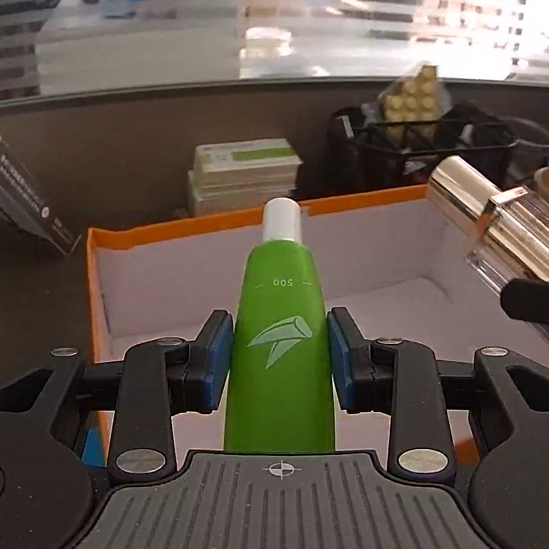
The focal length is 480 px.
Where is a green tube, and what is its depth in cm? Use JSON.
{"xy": [280, 377], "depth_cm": 11.3}
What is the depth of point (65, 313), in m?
0.358
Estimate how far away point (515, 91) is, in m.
0.562
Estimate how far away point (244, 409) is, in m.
0.109
